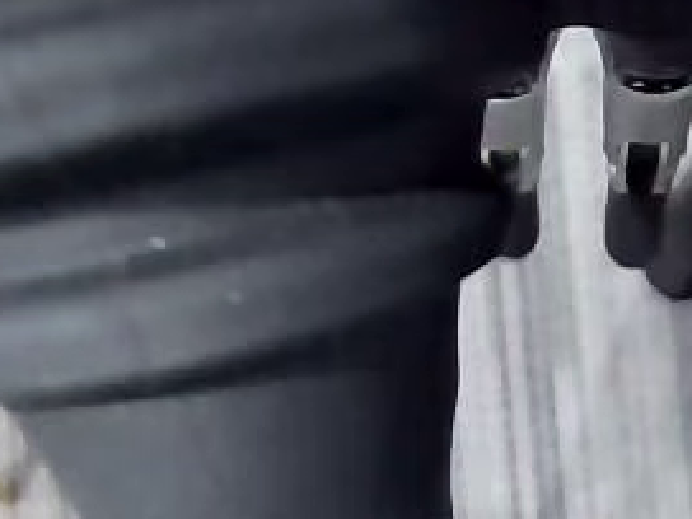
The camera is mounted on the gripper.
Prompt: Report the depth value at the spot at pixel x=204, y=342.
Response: 49 millimetres.

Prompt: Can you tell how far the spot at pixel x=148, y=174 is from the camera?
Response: 49 millimetres.

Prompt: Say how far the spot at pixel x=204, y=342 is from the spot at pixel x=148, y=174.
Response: 10 millimetres.

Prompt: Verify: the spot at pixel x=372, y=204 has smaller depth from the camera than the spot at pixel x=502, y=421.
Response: Yes.

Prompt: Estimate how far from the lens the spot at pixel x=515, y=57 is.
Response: 58 millimetres.

